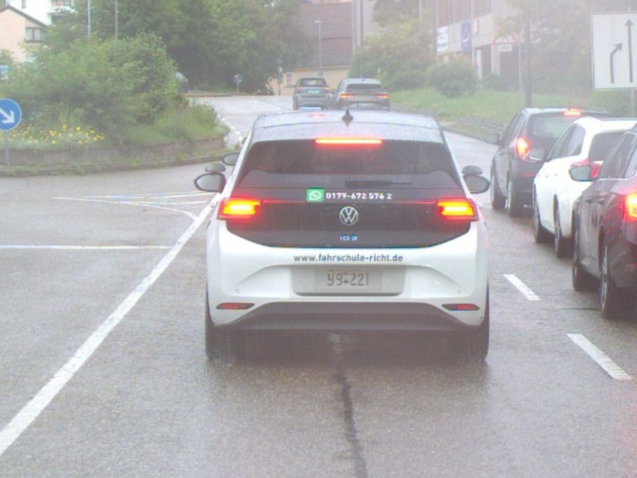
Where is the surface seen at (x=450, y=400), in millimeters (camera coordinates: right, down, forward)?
(736, 890, 14562)

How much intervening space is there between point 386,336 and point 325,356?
53 cm

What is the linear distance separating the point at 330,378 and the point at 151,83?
36.4 metres

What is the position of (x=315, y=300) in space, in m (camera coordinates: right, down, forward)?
(-0.02, 0.36, 15.50)

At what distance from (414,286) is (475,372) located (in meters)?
0.83

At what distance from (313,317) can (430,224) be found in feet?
2.88

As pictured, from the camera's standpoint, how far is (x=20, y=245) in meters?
28.4

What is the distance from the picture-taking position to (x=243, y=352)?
51.4 ft

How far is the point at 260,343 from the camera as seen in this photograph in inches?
617

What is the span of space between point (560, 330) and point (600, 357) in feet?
5.74

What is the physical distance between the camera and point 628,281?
19724 millimetres

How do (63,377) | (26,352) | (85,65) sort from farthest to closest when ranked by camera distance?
(85,65) → (26,352) → (63,377)

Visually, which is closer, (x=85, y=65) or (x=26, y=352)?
(x=26, y=352)

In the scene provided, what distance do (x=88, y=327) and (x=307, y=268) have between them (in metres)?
3.81

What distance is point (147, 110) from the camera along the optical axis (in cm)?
5152

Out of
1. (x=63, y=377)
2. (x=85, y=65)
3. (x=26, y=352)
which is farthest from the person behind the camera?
(x=85, y=65)

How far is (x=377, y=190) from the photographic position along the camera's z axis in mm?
15527

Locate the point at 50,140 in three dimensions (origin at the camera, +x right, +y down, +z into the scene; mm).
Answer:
(-5020, -1835, 49128)

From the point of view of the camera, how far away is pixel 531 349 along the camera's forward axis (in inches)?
686

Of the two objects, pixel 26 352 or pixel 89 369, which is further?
pixel 26 352

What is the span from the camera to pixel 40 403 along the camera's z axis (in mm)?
13992

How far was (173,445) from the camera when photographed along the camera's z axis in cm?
1237

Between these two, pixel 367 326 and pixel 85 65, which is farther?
pixel 85 65
